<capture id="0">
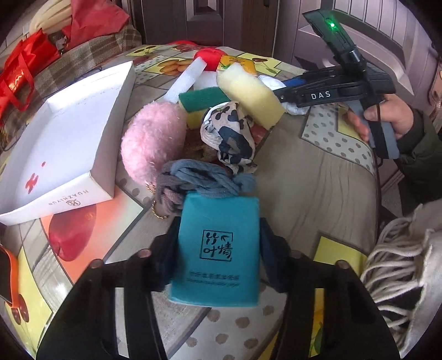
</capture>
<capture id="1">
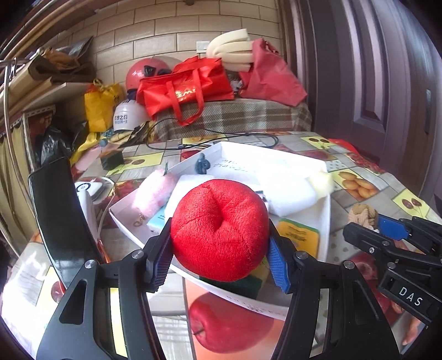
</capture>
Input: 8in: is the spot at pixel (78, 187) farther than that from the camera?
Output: Yes.
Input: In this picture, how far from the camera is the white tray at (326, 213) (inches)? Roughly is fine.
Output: 7in.
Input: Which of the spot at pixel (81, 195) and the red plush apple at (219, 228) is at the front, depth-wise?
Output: The red plush apple at (219, 228).
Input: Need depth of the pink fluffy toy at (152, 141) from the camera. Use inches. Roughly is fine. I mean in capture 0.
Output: 4in.
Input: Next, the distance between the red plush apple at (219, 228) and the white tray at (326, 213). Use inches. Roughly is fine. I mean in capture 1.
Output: 6in.
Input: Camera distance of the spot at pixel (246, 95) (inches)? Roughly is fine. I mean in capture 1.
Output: 28in.
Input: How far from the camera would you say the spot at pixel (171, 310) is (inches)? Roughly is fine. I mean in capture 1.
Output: 5in.
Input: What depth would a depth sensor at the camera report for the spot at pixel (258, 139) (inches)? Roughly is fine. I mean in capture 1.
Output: 22in.
